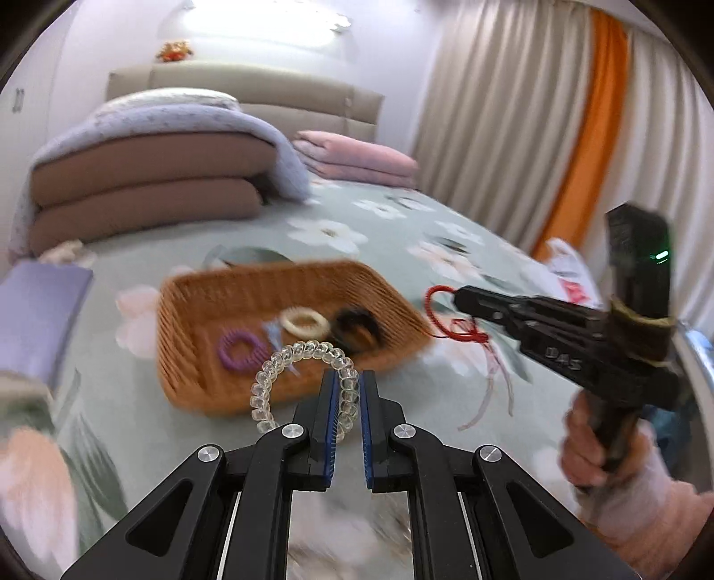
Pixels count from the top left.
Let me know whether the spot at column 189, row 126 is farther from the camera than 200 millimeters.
yes
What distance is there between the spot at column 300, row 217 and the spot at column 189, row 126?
375 millimeters
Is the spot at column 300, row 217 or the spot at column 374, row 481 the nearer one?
the spot at column 374, row 481
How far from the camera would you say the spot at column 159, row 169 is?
420 millimeters
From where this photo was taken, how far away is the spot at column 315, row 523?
170 millimeters
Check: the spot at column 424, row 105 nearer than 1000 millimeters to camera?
no
